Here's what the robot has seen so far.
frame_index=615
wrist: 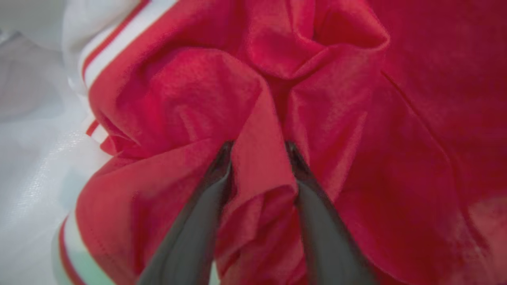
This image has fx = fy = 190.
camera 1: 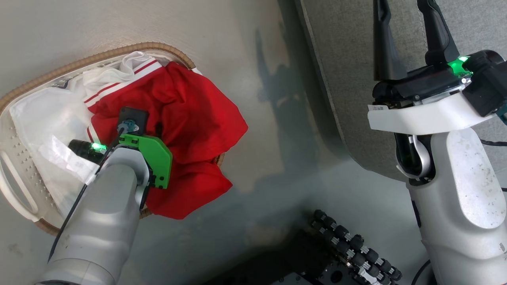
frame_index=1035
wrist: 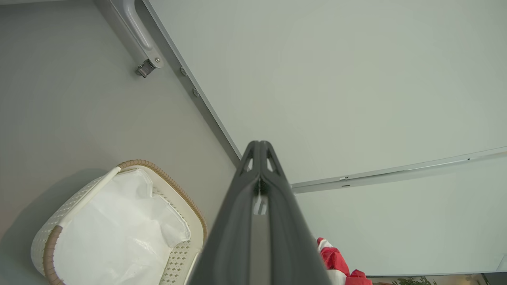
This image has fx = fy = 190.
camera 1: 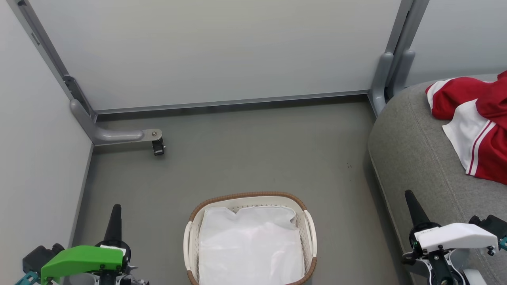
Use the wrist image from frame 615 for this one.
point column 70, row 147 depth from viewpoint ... 12.2 centimetres
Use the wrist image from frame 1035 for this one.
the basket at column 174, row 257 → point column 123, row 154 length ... 29.6 centimetres
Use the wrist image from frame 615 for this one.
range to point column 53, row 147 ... 11.7 centimetres
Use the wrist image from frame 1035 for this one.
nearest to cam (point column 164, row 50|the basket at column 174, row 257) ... the basket at column 174, row 257
